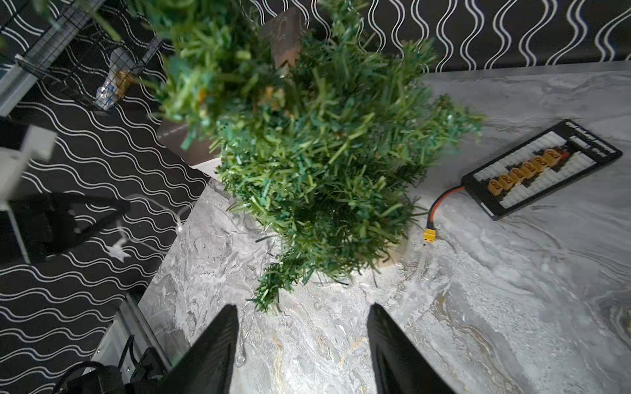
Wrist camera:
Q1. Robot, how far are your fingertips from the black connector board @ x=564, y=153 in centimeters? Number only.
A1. 39

